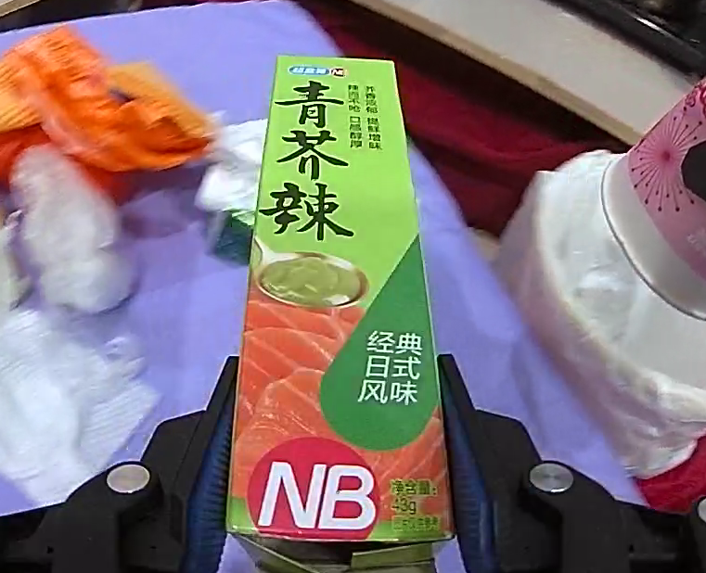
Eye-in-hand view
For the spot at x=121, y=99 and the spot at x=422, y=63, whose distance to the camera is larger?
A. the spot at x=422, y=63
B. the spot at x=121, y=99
A
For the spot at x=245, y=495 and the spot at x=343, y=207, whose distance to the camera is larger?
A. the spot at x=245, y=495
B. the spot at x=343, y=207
B
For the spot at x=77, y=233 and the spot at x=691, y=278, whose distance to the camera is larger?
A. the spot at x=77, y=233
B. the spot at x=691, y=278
A
